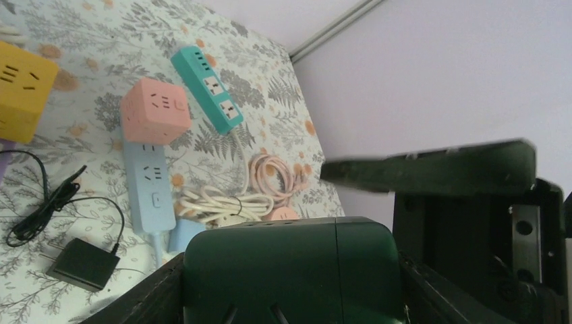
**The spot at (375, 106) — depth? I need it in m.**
0.783 metres

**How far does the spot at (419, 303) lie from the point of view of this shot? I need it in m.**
0.071 metres

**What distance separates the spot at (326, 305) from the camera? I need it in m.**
0.076 metres

